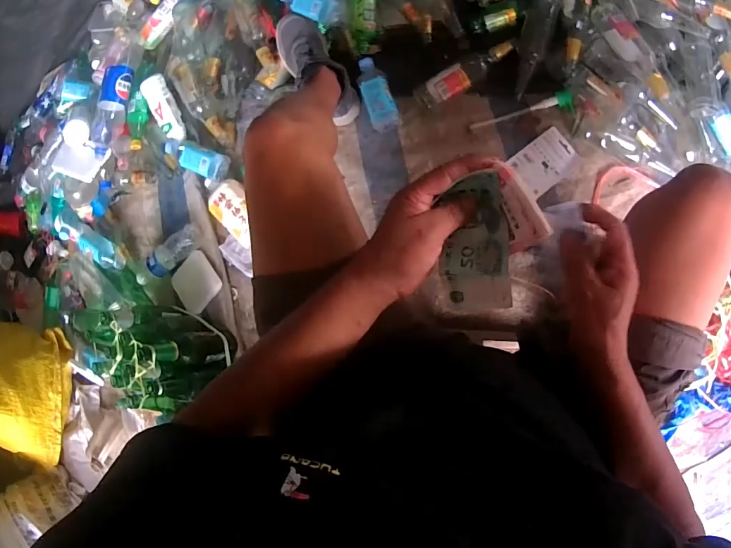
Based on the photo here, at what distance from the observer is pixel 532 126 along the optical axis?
0.848 meters

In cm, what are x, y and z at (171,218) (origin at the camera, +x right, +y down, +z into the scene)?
(-48.2, -11.9, 98.8)

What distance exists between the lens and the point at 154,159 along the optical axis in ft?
3.259

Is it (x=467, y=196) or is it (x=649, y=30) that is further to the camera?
(x=649, y=30)

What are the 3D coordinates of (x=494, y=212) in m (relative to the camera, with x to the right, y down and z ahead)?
(0.117, -0.055, 0.378)

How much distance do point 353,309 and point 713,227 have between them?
36.5 centimetres

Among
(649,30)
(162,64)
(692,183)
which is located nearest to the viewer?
(692,183)

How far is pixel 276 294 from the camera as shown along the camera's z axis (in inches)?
18.79

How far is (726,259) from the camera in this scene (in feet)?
1.089

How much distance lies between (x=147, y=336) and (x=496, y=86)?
893 mm

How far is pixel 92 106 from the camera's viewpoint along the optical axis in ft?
2.852

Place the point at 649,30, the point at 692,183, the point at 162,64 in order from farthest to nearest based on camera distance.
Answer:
the point at 162,64
the point at 649,30
the point at 692,183

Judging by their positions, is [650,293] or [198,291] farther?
[198,291]

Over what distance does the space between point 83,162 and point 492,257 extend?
0.998m

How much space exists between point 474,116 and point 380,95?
0.676 feet

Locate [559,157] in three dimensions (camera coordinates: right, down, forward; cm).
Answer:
(40.1, -23.6, 81.4)

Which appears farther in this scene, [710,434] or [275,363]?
[710,434]

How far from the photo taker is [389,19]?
0.904 metres

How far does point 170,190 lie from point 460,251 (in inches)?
32.89

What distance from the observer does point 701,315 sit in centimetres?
35.1

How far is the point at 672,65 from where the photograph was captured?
66.9 cm

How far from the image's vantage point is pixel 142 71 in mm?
938

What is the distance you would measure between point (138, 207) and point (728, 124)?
4.586 feet
